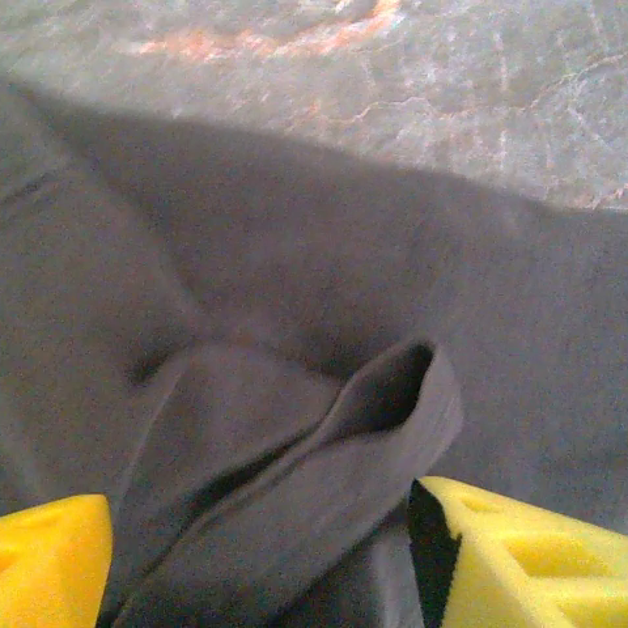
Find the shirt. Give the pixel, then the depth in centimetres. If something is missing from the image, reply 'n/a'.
<233, 262>, 18.2 cm
